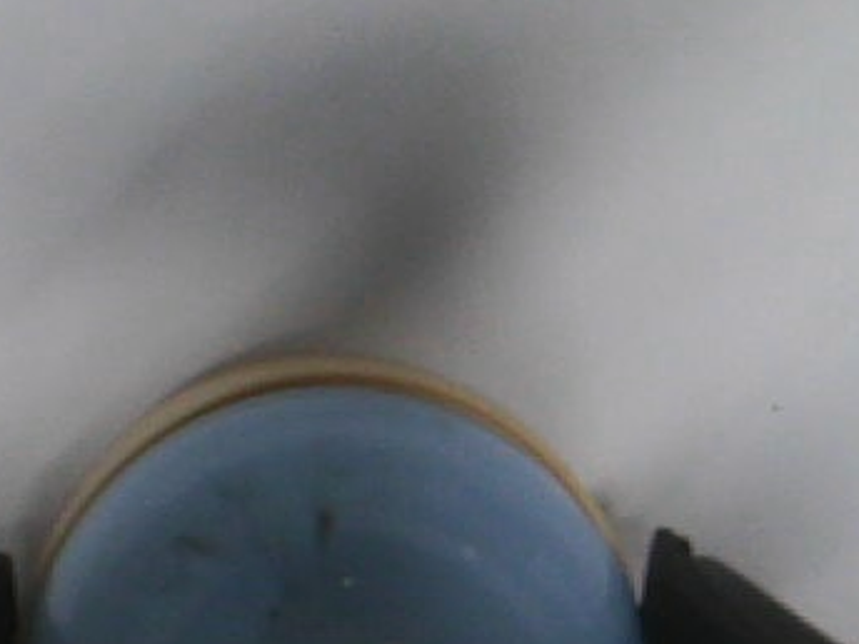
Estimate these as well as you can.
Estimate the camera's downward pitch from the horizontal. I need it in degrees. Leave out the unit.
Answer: 79
